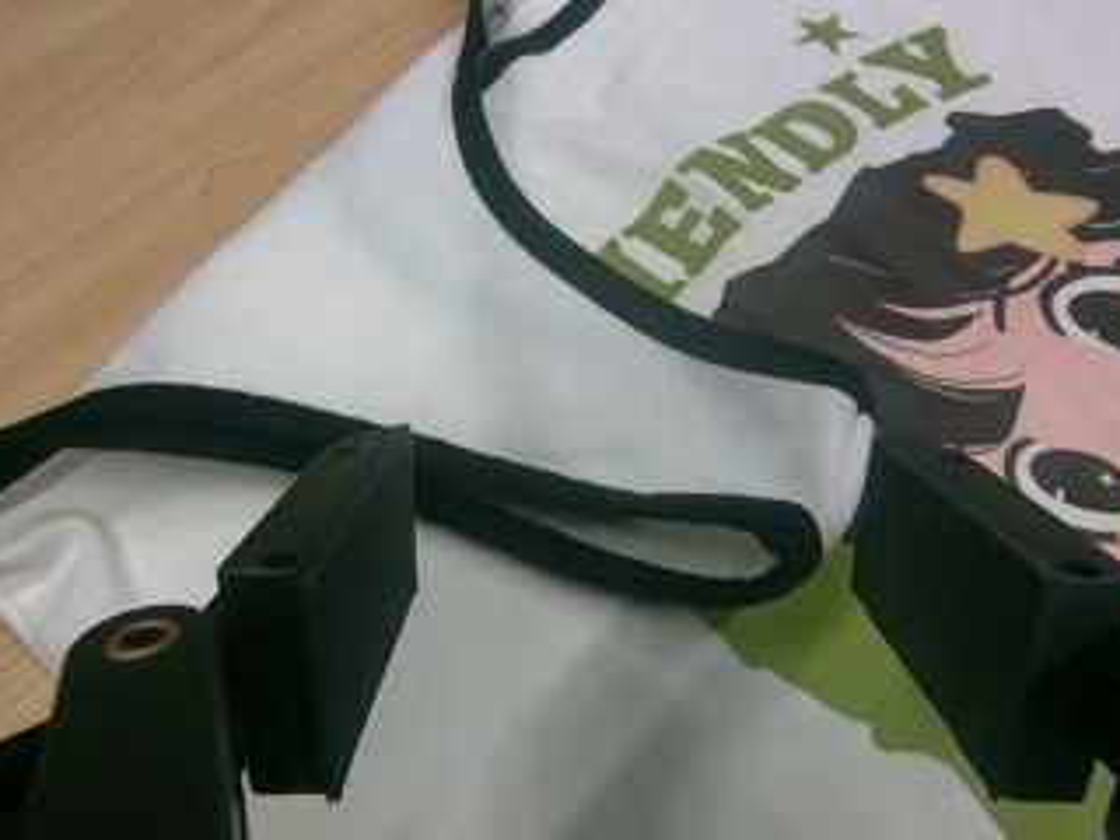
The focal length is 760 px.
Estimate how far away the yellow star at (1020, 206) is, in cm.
16.9
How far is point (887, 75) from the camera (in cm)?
20.9
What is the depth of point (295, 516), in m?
0.077
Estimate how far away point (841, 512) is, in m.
0.125
